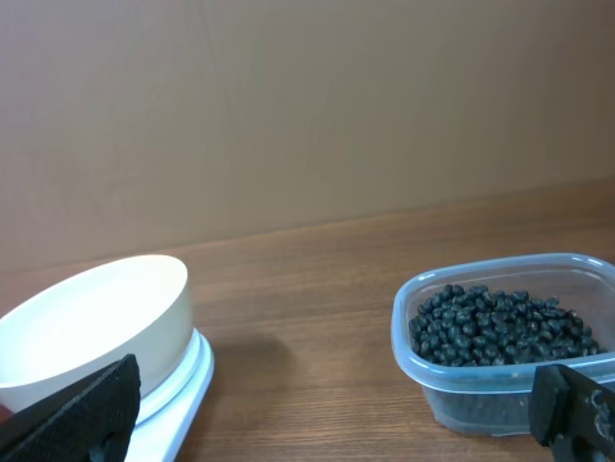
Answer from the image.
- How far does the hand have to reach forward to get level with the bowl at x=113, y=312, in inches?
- About 10.3 in.
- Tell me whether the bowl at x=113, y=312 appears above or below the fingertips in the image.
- The bowl at x=113, y=312 appears above the fingertips in the image.
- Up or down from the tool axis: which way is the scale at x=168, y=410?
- Go down.
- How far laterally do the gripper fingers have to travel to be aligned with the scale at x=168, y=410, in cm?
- Just about 13.6 cm left.
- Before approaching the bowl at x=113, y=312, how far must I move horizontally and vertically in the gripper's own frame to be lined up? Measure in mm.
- The gripper should go 226 mm left and 170 mm down.
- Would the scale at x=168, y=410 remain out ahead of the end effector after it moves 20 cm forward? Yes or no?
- no
